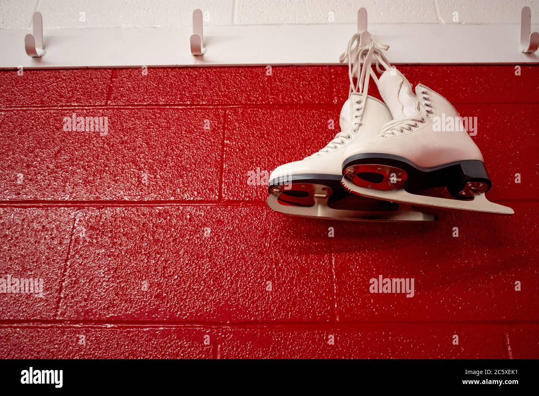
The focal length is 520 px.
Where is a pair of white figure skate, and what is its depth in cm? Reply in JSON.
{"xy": [386, 153], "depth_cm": 77.7}
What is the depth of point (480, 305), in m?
0.865
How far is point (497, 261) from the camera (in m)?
0.893
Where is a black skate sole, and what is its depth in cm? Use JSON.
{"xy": [416, 175], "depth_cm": 81.1}
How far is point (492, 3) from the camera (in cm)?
112.5
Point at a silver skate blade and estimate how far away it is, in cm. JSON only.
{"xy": [429, 201], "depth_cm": 79.7}
